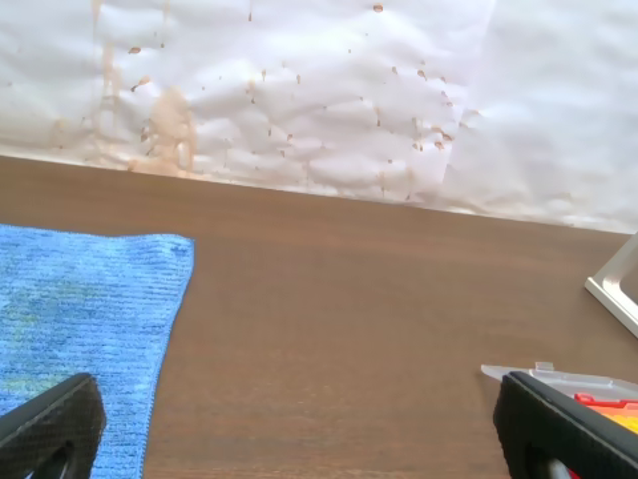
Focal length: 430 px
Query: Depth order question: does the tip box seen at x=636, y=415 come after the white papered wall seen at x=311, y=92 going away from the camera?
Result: no
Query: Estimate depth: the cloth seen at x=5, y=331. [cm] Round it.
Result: 29 centimeters
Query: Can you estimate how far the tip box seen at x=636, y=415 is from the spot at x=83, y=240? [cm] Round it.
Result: 46 centimeters
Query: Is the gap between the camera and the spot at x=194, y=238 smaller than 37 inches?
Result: yes
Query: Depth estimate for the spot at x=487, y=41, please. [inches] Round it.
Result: 22 inches
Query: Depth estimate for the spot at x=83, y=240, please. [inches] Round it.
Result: 16 inches
